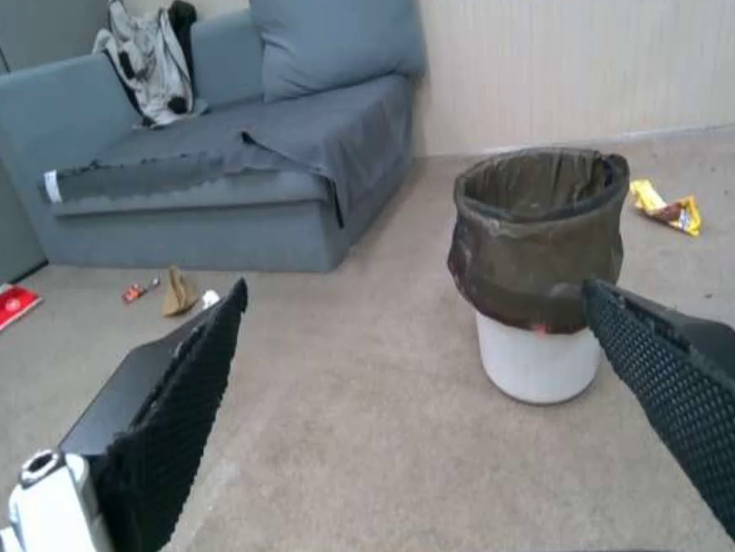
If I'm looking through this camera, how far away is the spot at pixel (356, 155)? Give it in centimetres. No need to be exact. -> 117
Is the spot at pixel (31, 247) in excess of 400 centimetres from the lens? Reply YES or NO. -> NO.
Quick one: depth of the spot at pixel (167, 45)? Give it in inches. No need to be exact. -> 73
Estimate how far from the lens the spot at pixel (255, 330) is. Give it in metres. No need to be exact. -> 1.01
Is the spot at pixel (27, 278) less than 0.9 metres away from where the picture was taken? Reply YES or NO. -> NO.
